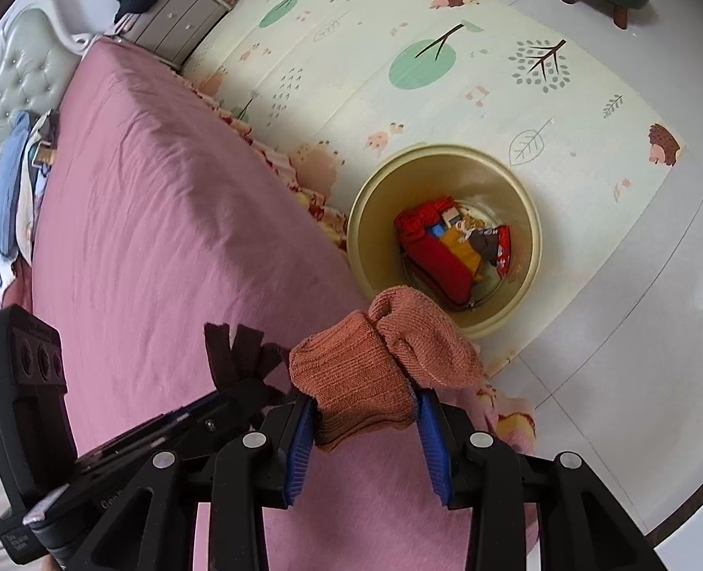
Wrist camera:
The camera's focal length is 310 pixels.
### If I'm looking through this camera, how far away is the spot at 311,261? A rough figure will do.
Close to 35 cm.

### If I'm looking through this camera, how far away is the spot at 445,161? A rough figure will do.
Close to 45 cm.

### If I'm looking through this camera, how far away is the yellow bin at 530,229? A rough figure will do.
Close to 37 cm.

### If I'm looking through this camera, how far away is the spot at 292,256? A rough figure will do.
Close to 32 cm.

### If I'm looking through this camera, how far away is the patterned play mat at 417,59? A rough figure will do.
Close to 66 cm.

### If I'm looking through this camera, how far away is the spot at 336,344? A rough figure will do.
Close to 11 cm.

